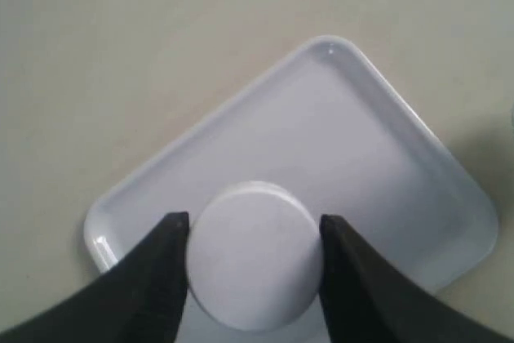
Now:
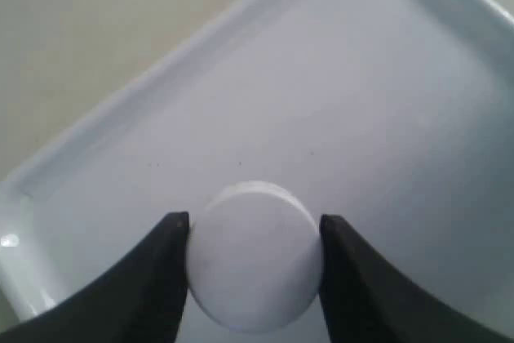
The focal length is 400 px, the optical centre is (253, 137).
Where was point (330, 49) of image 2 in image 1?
[300, 133]
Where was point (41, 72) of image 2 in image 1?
[120, 136]
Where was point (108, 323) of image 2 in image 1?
on the gripper
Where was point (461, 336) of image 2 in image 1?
on the gripper
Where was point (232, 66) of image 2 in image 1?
[238, 140]
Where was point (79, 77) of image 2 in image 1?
[143, 141]
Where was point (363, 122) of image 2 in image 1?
[317, 184]
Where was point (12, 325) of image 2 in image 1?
hidden
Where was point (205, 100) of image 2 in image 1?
[220, 162]
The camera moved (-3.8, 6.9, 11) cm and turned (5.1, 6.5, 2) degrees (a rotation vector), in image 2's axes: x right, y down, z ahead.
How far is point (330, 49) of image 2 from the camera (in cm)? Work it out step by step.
Match in image 1: (300, 133)
Lens distortion: small
Corrected for the turn = (300, 133) rotated by (-5.1, -6.5, -2) degrees = (255, 168)
Disparity in y = 168 - 49 = 119 px
Pixels from centre = 168 - 137 = 31 px
Depth = (focal length * move down - pixels from centre * move ahead) / disparity = (400 * 6.9 - 31 * 11) / 119 = (2760 - 341) / 119 = 2419 / 119 = 20.3 cm
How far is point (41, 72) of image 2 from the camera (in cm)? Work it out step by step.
Match in image 1: (120, 136)
Lens distortion: small
Corrected for the turn = (120, 136) rotated by (-5.1, -6.5, -2) degrees = (67, 178)
Disparity in y = 178 - 72 = 106 px
Pixels from centre = 178 - 137 = 41 px
Depth = (focal length * move down - pixels from centre * move ahead) / disparity = (400 * 6.9 - 41 * 11) / 106 = (2760 - 451) / 106 = 2309 / 106 = 21.8 cm
